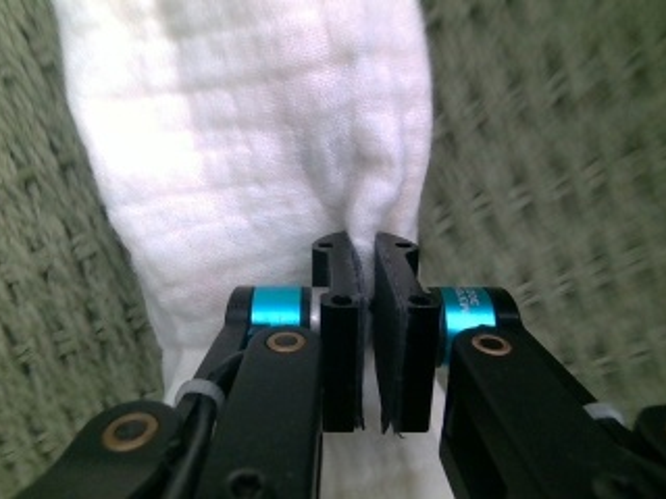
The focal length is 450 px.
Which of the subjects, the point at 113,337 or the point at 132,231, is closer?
the point at 132,231

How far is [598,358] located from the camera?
125mm

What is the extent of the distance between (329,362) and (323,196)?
0.115 ft

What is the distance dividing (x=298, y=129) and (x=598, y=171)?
79 mm

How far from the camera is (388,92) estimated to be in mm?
91

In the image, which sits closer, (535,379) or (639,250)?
(535,379)

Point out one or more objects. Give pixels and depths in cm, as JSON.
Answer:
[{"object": "cloth", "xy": [250, 134], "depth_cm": 9.0}]

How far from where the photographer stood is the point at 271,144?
91 mm

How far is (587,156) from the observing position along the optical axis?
11.6cm

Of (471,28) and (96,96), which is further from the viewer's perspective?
(471,28)

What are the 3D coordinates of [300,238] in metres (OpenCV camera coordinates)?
(-0.007, -0.002, 0.096)

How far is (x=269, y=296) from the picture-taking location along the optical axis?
81 millimetres

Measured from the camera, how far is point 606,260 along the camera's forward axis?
121mm

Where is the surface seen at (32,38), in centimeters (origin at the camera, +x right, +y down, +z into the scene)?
(-7.0, -4.9, 10.1)

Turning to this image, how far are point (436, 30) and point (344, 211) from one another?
4.6cm

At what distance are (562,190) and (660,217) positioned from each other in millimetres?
28

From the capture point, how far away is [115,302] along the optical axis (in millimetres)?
112

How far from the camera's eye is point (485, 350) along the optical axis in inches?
2.77
